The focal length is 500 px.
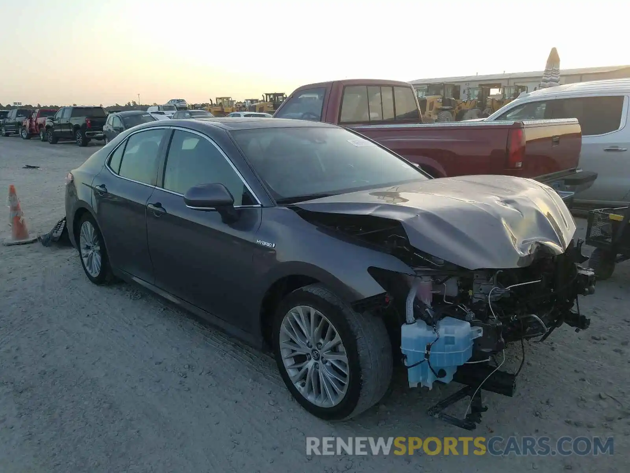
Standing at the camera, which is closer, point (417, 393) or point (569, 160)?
point (417, 393)

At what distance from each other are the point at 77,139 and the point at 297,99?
73.8 feet

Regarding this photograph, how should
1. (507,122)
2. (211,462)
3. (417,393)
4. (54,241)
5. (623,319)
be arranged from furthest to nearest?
(54,241), (507,122), (623,319), (417,393), (211,462)

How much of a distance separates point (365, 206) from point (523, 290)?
1075 mm

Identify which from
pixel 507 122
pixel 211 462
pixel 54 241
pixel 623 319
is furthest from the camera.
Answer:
pixel 54 241

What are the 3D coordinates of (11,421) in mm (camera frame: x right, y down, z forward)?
(-1857, 1134, 3078)

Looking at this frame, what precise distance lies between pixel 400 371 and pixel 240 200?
1.51m

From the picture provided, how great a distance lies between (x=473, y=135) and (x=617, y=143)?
2983 mm

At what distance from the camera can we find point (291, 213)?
10.2 ft

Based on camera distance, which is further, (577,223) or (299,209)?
(577,223)

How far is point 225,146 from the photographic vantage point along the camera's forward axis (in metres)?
3.61

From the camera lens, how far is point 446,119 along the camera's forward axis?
25.2 meters

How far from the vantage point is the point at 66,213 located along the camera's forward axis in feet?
18.4

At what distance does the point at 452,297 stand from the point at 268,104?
116 ft

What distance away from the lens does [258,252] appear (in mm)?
3182

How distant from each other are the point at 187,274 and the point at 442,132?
343 cm

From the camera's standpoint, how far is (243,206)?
3.33 meters

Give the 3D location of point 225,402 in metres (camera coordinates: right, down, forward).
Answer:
(-0.57, 1.06, 3.22)

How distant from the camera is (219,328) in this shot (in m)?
3.61

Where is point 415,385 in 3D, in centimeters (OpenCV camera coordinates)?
(54, 79, 268)

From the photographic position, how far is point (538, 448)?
273 centimetres

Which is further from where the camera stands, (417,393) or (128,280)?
(128,280)

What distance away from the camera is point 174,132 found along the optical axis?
4.14 m
